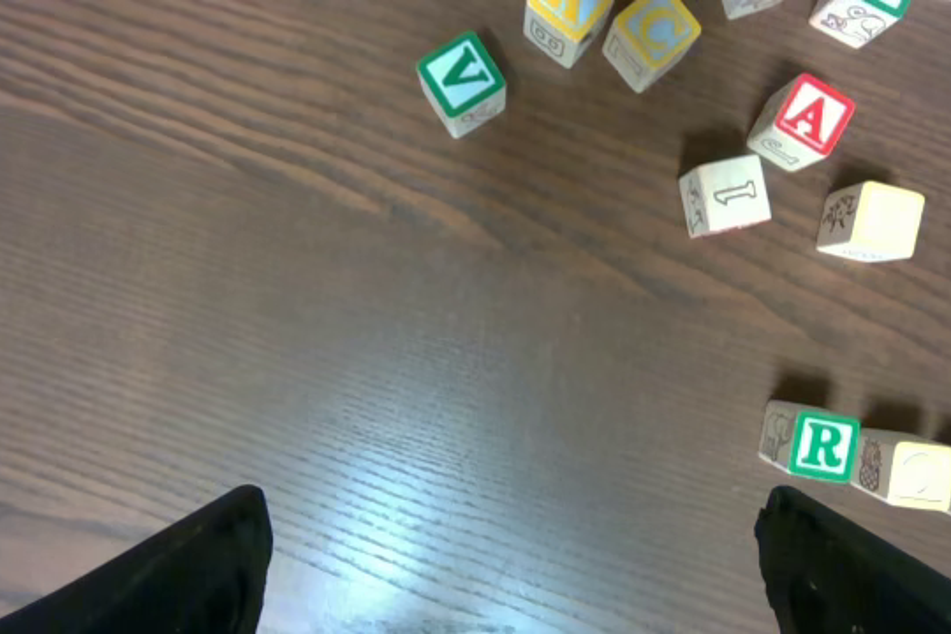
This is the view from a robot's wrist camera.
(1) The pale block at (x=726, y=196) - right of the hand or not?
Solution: yes
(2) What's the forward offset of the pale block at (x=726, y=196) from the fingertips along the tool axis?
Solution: Roughly 7.2 in.
